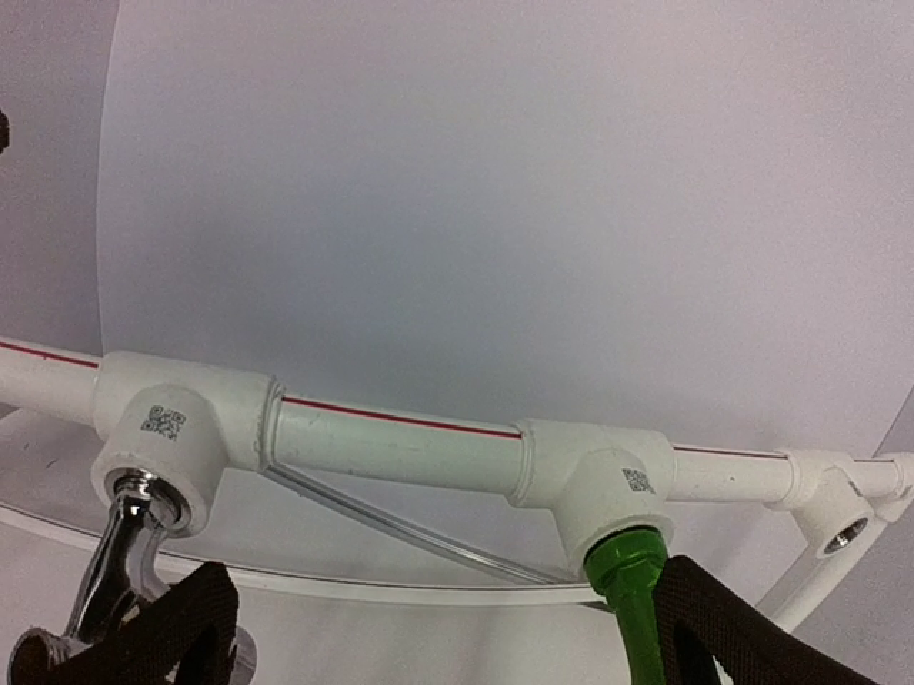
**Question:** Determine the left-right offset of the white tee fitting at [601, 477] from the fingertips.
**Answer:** Close to 4.9 centimetres right.

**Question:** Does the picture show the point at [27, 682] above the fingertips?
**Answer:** No.

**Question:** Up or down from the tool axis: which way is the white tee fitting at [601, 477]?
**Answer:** The gripper should go down.

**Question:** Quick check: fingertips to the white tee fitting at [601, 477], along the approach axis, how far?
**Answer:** 5.6 centimetres in the pointing direction.

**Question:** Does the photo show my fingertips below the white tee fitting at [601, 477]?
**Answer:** Yes.

